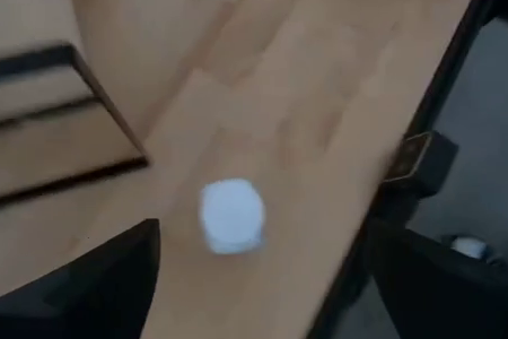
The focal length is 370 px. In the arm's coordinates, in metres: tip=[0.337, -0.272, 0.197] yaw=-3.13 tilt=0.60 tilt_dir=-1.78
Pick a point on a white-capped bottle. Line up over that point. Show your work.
White-capped bottle: at (231, 216)
Spot straight below the gripper: (221, 251)
Offset right in the picture ≈ 0.004 m
Offset up in the picture ≈ 0.021 m
Picture right, in the arm's axes = (cos(yaw), sin(yaw)) = (cos(-3.13), sin(-3.13)) = (-1.000, -0.012)
Picture up, in the arm's axes = (-sin(yaw), cos(yaw)) = (0.012, -1.000)
Move = offset right * picture right + offset up * picture up = 0.004 * (-1.000, -0.012) + 0.021 * (0.012, -1.000) = (-0.004, -0.021) m
Goal = tip + move = (0.337, -0.272) + (-0.004, -0.021) = (0.333, -0.293) m
Length of the move = sqrt((-0.004)^2 + (-0.021)^2) = 0.021 m
Lined up before moving (within 0.02 m)? 0.021 >= 0.02, so no
